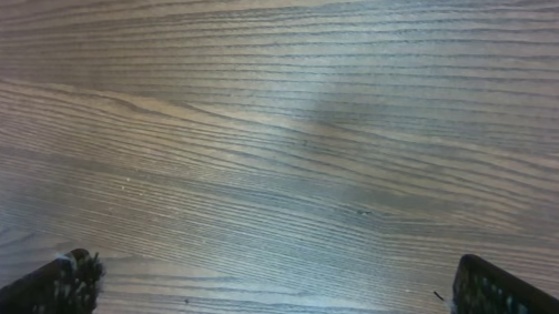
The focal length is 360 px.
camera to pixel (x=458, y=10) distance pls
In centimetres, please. 28.4 cm
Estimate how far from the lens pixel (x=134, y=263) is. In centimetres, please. 37.8 cm
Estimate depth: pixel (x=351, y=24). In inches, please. 11.8 in
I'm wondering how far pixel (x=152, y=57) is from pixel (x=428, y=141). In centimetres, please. 26.3 cm
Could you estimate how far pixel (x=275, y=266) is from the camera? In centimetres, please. 35.0 cm
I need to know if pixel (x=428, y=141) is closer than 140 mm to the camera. Nope
